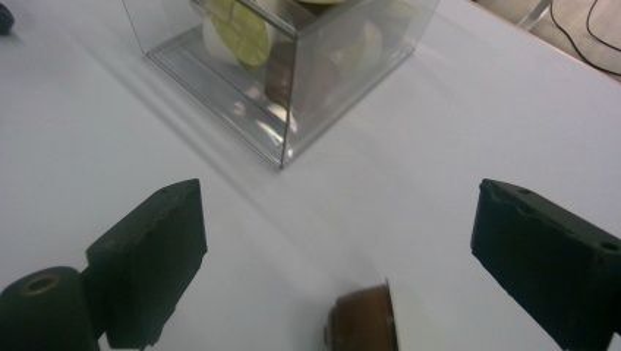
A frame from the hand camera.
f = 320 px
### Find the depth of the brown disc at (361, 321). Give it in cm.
Approximately 14.7 cm.

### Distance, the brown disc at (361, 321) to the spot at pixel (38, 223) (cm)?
Approximately 19.1 cm.

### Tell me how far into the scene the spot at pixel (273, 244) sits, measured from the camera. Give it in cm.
Approximately 19.8 cm.

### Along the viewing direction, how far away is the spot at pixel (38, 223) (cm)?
Approximately 18.5 cm.

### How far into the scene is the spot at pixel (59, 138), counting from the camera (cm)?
Approximately 21.2 cm.

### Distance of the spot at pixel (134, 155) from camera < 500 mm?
Yes.

